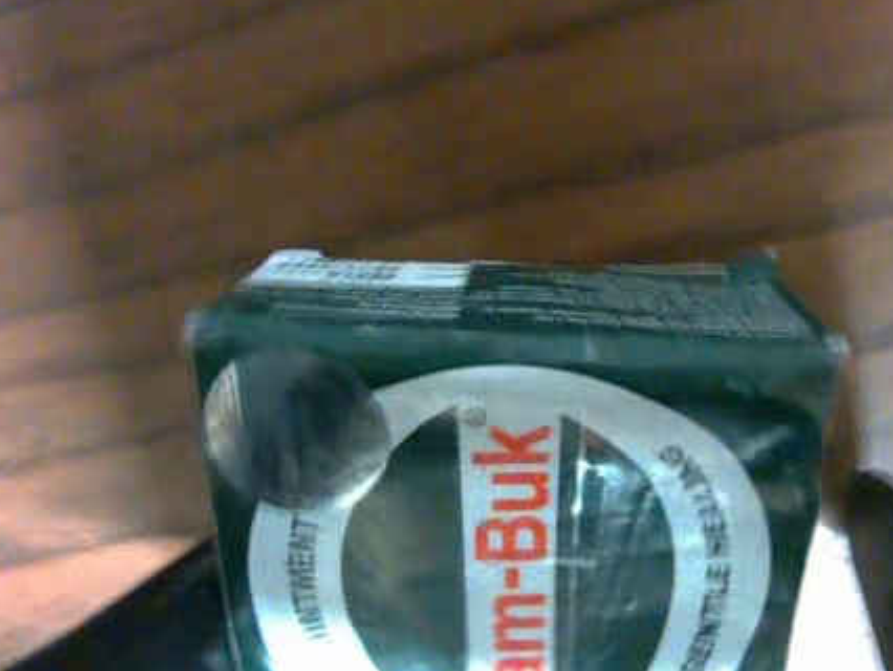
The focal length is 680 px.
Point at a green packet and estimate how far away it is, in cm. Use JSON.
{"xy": [514, 437], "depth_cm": 6.4}
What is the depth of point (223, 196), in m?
0.084
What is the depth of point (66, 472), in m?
0.096
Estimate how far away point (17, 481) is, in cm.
9.7
